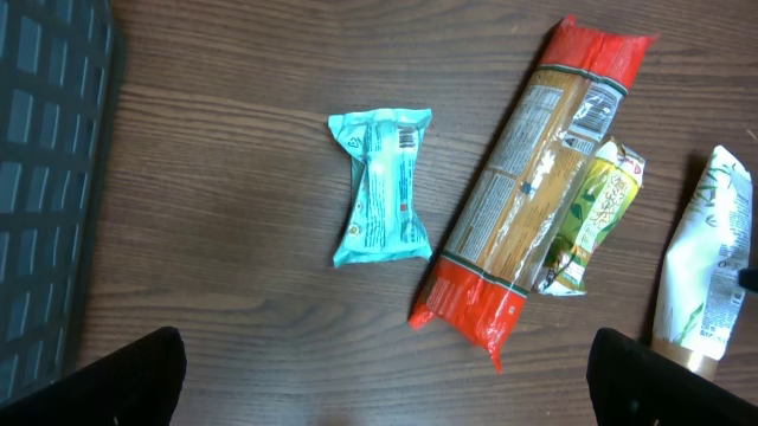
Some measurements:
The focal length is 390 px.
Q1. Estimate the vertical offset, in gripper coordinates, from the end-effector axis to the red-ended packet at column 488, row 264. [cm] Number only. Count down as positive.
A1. 9.5

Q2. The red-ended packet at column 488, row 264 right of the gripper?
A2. yes

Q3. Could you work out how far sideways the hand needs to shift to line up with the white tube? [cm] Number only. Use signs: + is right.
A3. 27.7

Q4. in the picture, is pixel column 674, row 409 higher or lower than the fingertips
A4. lower

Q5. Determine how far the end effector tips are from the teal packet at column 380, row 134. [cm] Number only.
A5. 22.8

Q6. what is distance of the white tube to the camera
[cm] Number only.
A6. 32.7

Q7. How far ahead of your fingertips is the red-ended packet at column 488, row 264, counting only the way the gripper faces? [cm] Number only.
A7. 18.1

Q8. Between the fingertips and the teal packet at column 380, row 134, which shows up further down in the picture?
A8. the fingertips

